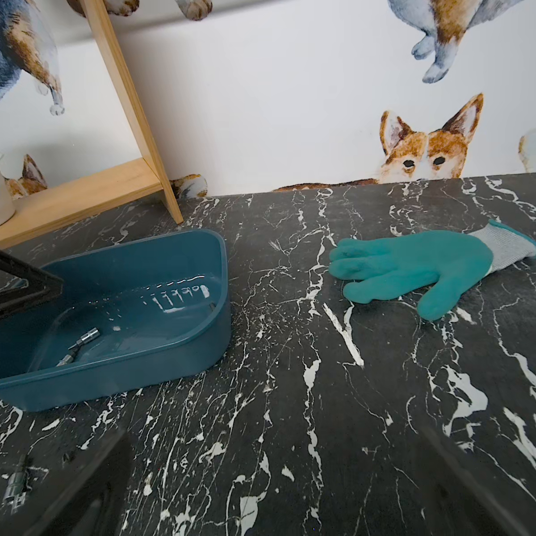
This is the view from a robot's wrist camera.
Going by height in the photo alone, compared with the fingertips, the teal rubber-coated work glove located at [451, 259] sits higher.
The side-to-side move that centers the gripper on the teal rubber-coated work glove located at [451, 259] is 194 millimetres to the right.
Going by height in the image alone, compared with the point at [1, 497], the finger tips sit higher.
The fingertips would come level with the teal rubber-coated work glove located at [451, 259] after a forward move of 239 millimetres.
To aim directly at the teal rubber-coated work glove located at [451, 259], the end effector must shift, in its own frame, down.
